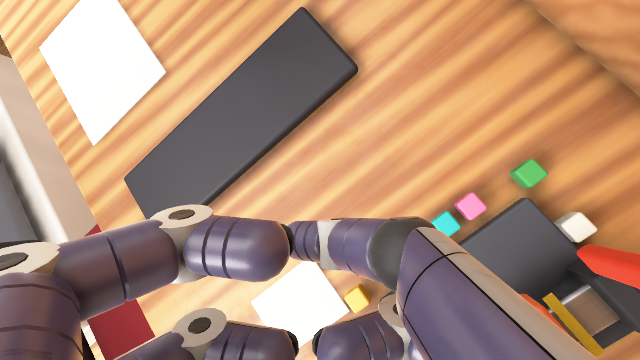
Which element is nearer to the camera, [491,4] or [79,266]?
[79,266]

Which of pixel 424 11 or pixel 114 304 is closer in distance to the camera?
pixel 114 304

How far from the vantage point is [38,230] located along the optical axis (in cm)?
140.7

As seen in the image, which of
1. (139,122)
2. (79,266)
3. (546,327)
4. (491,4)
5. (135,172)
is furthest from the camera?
(139,122)

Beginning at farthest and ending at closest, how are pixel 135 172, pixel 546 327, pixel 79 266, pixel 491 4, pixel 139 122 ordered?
pixel 139 122
pixel 135 172
pixel 491 4
pixel 79 266
pixel 546 327

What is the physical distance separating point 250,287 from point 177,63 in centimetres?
43.7

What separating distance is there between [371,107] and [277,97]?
15.1 centimetres

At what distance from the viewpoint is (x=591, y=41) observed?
0.374 m

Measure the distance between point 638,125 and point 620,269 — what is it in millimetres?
255

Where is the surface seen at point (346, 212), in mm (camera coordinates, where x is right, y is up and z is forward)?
(41, -50, 459)

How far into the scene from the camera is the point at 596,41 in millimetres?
368

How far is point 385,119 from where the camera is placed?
1.493ft

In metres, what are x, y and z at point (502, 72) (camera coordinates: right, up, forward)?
(0.253, 0.149, 0.416)

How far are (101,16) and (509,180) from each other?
2.714ft

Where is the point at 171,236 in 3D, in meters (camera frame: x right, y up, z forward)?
(-0.059, -0.022, 0.119)

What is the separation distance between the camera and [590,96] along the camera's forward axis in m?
0.385

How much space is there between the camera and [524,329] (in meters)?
0.062

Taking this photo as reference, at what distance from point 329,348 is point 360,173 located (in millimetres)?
337

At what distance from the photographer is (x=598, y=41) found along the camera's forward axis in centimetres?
36.6

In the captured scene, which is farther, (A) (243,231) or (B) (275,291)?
(B) (275,291)

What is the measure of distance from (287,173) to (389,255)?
39.2 cm

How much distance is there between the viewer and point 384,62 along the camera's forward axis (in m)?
0.463

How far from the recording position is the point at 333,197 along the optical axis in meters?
0.467
